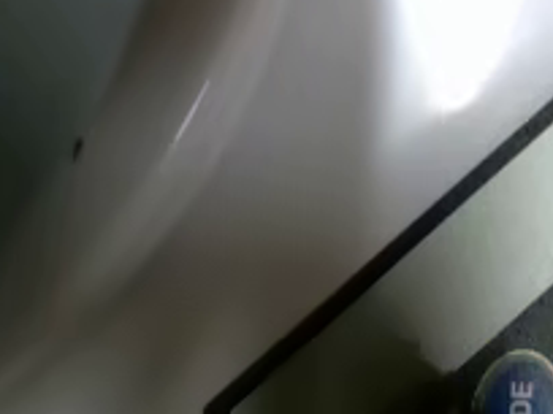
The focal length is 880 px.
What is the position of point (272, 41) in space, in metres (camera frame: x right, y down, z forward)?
(0.000, -0.018, 0.097)

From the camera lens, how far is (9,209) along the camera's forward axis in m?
0.101

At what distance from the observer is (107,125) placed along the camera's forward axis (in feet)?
0.327

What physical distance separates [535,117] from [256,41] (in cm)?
3.2

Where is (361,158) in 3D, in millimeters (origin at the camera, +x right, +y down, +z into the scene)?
(10, -5, 96)

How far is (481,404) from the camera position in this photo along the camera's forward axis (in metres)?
0.096

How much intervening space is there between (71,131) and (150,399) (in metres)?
0.030

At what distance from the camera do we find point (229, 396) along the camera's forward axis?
0.100 m

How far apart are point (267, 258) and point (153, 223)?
1.3 cm

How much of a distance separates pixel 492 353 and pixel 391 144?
25mm

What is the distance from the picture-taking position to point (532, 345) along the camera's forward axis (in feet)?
0.312

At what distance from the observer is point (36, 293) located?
0.335 ft

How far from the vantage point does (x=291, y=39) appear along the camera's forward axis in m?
0.097

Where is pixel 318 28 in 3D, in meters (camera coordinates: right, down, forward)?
(0.005, -0.020, 0.096)

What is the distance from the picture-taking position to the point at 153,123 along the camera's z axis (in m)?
0.099

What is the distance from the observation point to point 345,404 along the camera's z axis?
98mm

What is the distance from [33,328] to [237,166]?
1.10 inches

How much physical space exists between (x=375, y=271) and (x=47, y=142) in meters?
0.038
